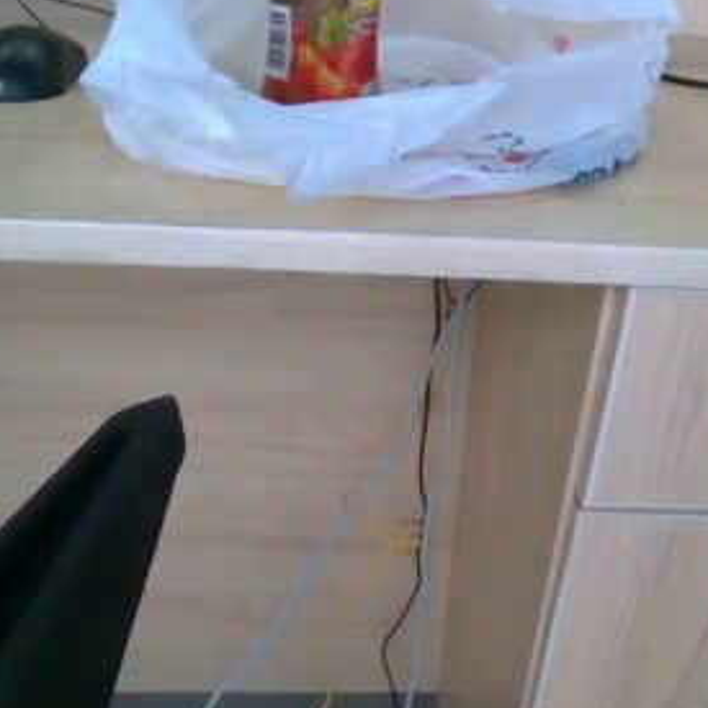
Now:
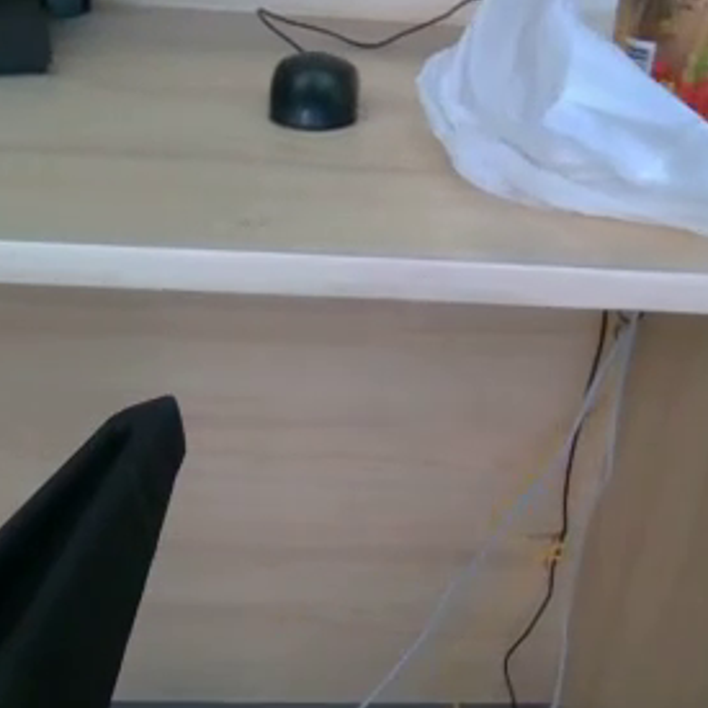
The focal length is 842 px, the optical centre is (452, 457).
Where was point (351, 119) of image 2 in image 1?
[59, 90]
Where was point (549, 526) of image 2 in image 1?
[413, 511]
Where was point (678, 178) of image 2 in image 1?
[238, 134]
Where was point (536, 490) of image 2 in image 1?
[391, 476]
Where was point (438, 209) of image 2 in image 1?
[73, 173]
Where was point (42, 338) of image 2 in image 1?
out of view
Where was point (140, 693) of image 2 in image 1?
hidden
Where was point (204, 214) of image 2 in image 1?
out of view
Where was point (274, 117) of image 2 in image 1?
out of view
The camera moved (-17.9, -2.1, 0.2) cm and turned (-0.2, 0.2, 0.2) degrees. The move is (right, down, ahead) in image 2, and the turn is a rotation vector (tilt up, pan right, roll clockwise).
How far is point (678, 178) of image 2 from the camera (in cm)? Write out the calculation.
Match in image 1: (238, 134)
Lens distortion: small
Corrected for the turn = (238, 134) rotated by (0.2, -0.2, -0.2) degrees = (233, 131)
Parallax in x = 233 − 678 = -445 px
Pixels from centre = 233 − 452 = -219 px
Depth = (focal length × move right − pixels from centre × move ahead) / parallax = (842 × (-17.9) − (-219) × 0.2) / (-445) = (-15071.8 − (-43.8)) / (-445) = -15028 / (-445) = 33.8 cm
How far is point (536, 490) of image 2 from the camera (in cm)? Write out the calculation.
Match in image 1: (391, 476)
Lens distortion: small
Corrected for the turn = (391, 476) rotated by (0.2, -0.2, -0.2) degrees = (388, 473)
Parallax in x = 388 − 536 = -148 px
Pixels from centre = 388 − 452 = -64 px
Depth = (focal length × move right − pixels from centre × move ahead) / parallax = (842 × (-17.9) − (-64) × 0.2) / (-148) = (-15071.8 − (-12.8)) / (-148) = -15059 / (-148) = 101.8 cm
